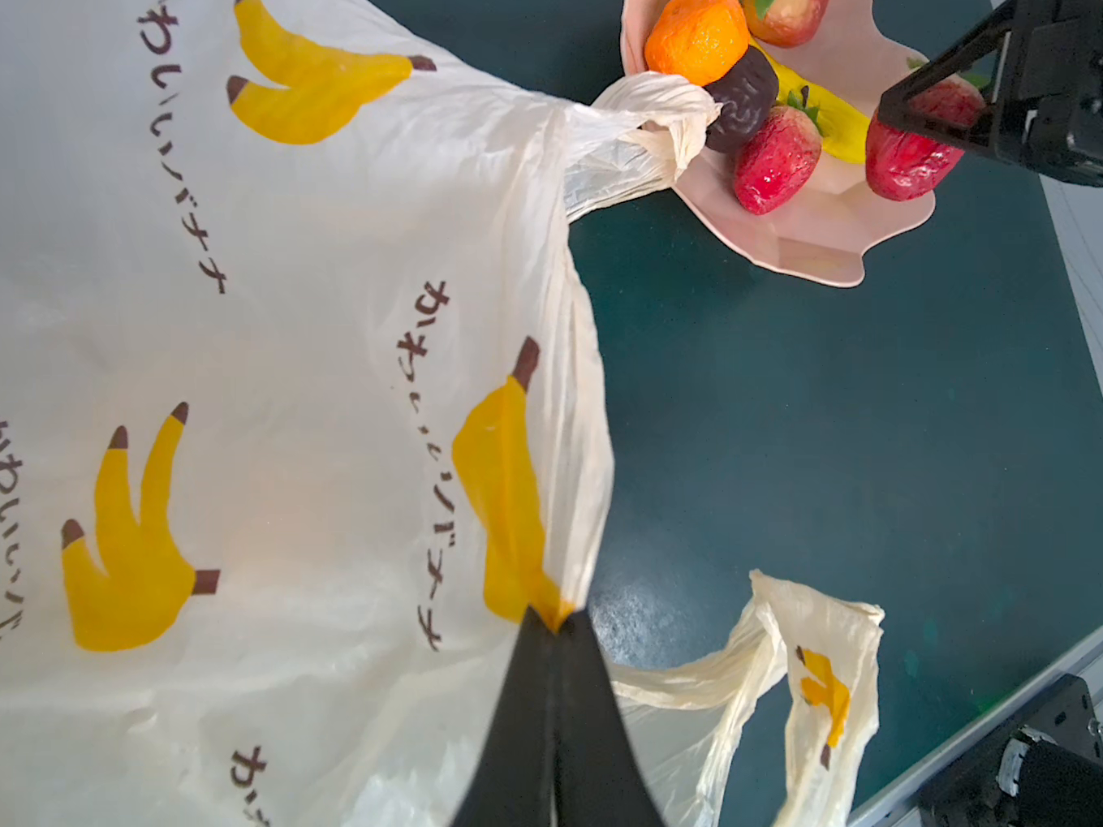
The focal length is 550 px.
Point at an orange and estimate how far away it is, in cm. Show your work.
Location: (698, 41)
Opposite edges: (662, 14), (740, 56)
Size in pixels = sqrt((740 - 662)^2 + (56 - 14)^2) = 89 px
Real size: about 5.3 cm
Distance = focal length * real size / size in pixels = 550 * 5.3 / 89 = 32.8 cm
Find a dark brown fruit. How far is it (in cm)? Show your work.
Location: (747, 88)
Opposite edges: (717, 80), (760, 128)
Size in pixels = sqrt((760 - 717)^2 + (128 - 80)^2) = 64 px
Real size: about 3.8 cm
Distance = focal length * real size / size in pixels = 550 * 3.8 / 64 = 32.7 cm
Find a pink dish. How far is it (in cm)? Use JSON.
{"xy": [812, 240], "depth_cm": 38.4}
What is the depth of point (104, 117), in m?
0.14
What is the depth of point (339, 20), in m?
0.13
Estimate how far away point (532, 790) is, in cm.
6.0
